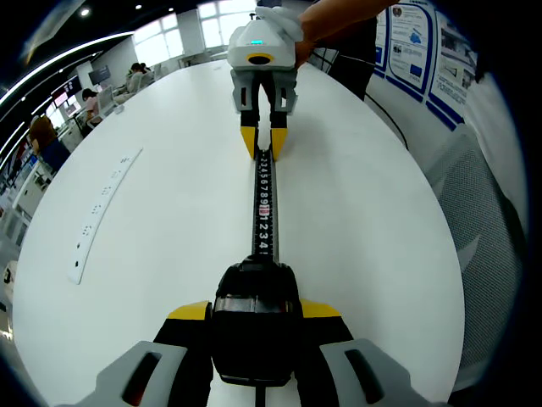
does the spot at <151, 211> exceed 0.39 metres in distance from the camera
No.

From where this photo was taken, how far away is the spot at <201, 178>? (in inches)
9.3 inches.

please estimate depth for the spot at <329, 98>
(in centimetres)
40.0 centimetres.

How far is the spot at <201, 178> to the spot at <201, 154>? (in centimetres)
5.8 centimetres.

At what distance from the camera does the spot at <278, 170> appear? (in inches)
9.2 inches.

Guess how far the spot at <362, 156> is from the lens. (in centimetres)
25.0 centimetres.

